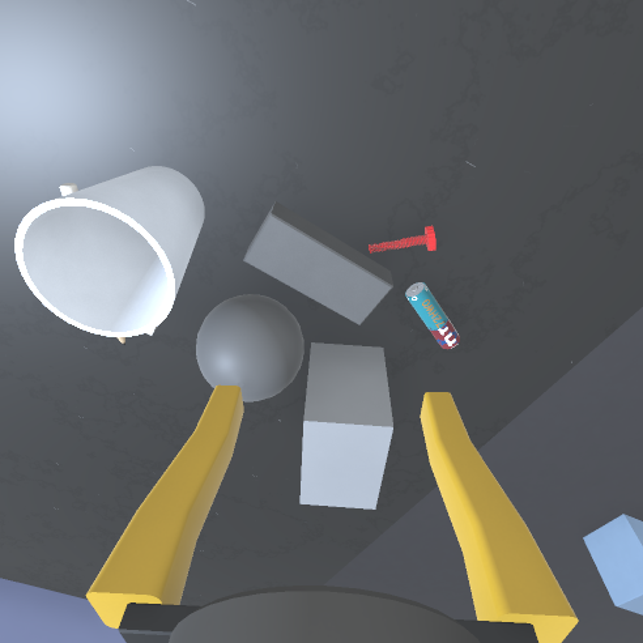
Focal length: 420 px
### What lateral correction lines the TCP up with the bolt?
Probably 1.7 inches to the right.

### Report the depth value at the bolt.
Depth: 9.7 inches.

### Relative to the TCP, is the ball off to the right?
no

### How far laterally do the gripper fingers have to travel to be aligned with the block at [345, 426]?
Best guess: 0.3 inches to the right.

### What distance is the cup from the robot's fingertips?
Roughly 6.0 inches.

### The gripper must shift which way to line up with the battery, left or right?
Hmm, right.

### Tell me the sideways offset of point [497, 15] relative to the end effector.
2.8 inches to the right to line up with point [497, 15].

